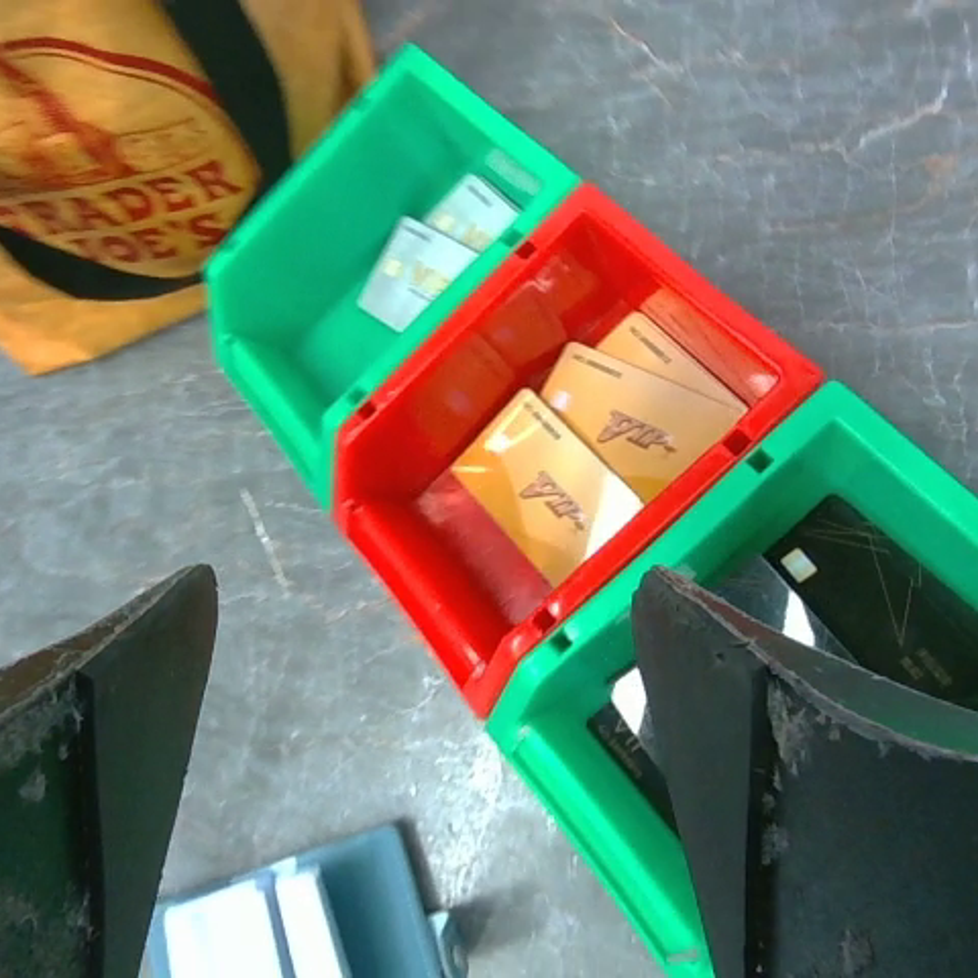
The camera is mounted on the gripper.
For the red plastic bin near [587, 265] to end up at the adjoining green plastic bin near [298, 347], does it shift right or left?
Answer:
left
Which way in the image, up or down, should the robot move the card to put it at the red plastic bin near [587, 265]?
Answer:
up
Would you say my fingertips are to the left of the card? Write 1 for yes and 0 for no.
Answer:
1
